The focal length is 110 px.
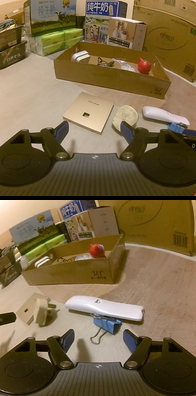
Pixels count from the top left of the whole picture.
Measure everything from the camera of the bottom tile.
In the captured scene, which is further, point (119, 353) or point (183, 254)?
point (183, 254)

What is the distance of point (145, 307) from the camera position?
185mm

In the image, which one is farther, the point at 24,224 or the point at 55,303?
the point at 24,224

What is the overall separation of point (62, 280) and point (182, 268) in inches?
13.15

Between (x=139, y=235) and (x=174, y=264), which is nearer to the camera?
(x=174, y=264)

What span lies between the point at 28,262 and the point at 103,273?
0.485 meters

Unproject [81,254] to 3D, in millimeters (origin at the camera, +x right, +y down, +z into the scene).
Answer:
(-70, -181, 446)

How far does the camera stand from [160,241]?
0.332 meters

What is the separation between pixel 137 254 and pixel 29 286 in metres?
0.404

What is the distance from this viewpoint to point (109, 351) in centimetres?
14.5

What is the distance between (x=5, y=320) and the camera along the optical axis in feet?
0.447

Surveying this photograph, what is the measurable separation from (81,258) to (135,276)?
0.182m

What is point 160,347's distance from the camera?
76mm

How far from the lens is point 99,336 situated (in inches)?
6.52

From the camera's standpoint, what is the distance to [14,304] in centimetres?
31.3

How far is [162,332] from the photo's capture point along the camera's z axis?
0.142 metres

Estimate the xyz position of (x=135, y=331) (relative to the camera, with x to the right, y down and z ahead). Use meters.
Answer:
(0.056, 0.050, 0.157)
